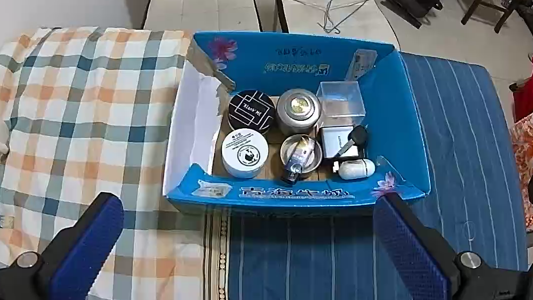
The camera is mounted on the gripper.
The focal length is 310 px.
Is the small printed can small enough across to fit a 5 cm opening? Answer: no
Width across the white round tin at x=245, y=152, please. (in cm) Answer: 7.0 cm
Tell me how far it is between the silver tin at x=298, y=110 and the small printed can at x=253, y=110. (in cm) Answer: 7.4 cm
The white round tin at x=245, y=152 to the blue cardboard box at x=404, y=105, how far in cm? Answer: 25.4 cm
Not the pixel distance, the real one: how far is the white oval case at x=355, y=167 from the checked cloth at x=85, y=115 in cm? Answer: 47.7 cm
